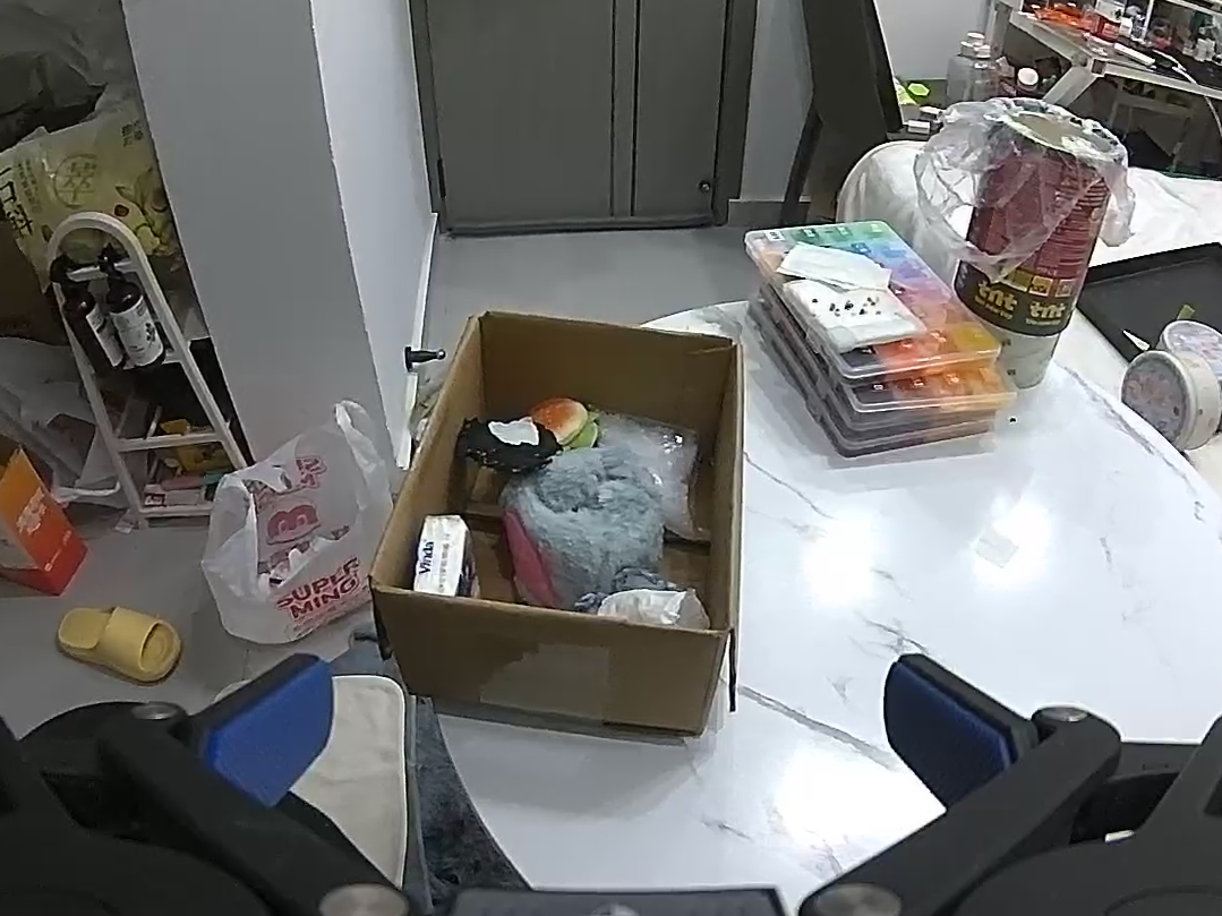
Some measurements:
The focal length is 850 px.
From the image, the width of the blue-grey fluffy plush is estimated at 0.071 meters.
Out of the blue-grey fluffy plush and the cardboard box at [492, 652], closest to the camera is the cardboard box.
